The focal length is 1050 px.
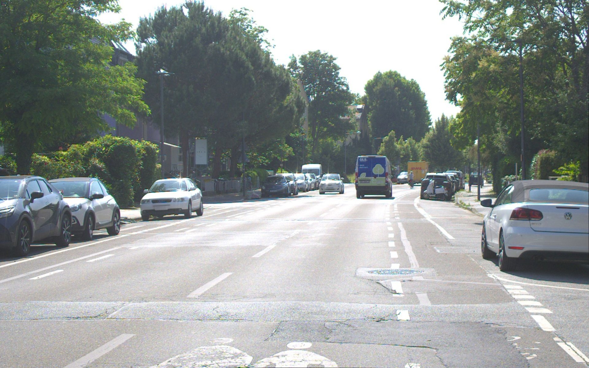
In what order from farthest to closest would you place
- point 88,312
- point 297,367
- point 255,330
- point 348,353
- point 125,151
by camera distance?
point 125,151 → point 88,312 → point 255,330 → point 348,353 → point 297,367

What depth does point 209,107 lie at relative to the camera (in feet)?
211

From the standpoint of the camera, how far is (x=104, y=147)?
4756 centimetres

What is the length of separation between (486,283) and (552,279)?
133 centimetres

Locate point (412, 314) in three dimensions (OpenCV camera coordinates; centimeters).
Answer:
(125, 138, 1093)

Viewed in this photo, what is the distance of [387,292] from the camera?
43.6 feet

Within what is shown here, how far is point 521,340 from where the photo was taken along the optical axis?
30.8 feet

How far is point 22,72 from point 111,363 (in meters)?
29.2

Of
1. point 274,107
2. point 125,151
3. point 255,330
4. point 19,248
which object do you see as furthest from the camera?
point 274,107

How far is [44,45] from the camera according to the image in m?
39.1

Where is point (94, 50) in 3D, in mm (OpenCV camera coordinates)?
(-7139, -4632, 37854)

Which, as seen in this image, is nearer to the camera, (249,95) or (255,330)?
(255,330)

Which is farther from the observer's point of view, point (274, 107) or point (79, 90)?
point (274, 107)

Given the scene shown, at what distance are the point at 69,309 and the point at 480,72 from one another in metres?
25.4

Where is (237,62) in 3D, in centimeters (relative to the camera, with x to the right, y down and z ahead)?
(-345, -738, 6622)

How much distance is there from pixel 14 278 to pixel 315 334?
7116 millimetres

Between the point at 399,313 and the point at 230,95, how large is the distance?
55988 mm

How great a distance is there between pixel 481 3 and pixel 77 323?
2670 centimetres

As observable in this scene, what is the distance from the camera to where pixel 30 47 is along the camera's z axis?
116 ft

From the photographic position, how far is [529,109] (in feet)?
112

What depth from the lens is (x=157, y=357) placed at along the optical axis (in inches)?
333

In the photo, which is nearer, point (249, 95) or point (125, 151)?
point (125, 151)

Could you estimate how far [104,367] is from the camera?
7.90 meters
